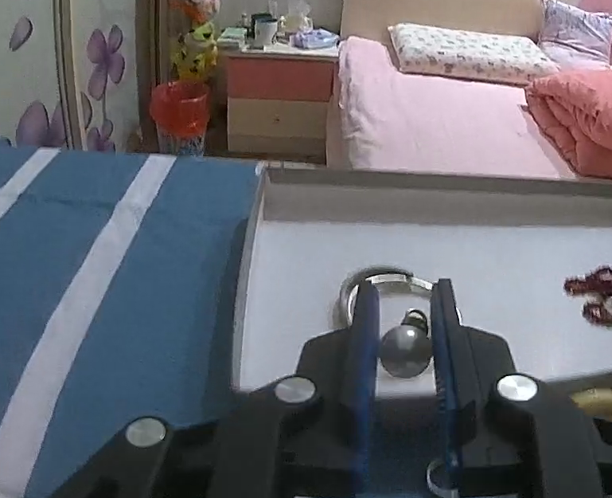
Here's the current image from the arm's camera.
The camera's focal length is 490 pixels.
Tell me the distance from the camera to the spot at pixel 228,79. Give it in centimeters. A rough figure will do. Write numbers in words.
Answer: One hundred ninety-three centimetres
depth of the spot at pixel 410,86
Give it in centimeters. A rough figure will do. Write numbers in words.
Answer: One hundred sixty centimetres
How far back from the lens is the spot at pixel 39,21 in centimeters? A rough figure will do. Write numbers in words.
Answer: One hundred seventeen centimetres
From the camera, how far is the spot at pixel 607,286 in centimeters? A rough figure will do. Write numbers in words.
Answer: Thirty centimetres
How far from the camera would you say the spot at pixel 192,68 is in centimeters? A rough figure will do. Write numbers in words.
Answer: Two hundred one centimetres
